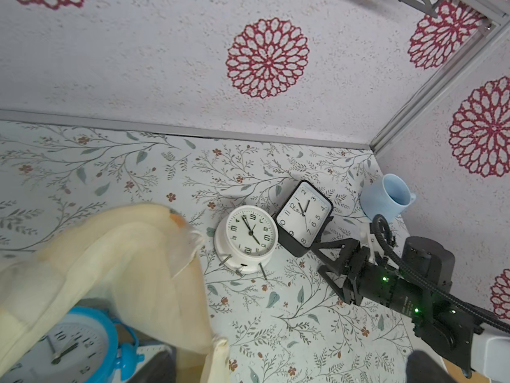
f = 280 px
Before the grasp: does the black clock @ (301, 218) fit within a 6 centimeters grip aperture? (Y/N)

N.

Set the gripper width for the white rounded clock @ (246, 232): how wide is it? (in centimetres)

10.4

